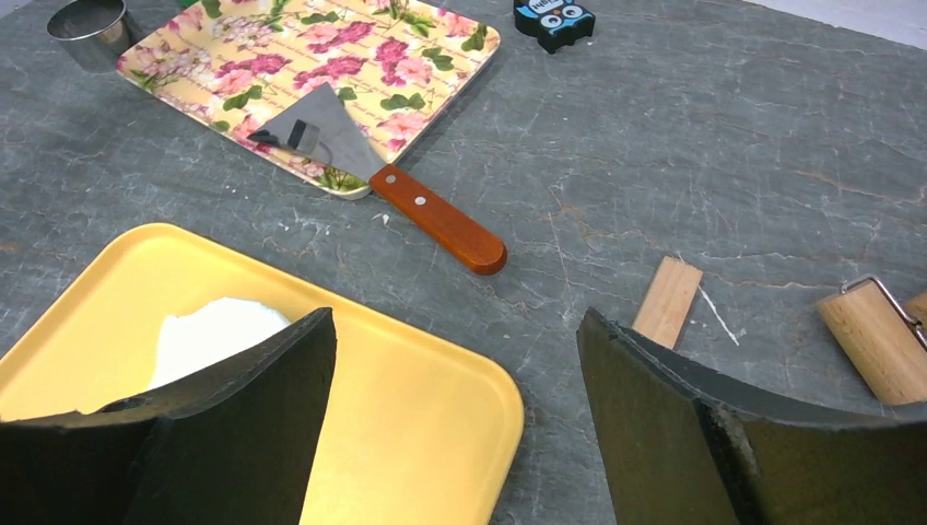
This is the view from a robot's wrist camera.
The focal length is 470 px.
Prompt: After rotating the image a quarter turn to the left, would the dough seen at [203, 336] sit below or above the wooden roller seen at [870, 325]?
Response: below

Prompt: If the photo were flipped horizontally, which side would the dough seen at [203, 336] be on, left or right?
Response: right

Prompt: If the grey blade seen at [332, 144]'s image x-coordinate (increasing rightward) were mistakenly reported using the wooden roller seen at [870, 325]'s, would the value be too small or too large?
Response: too large

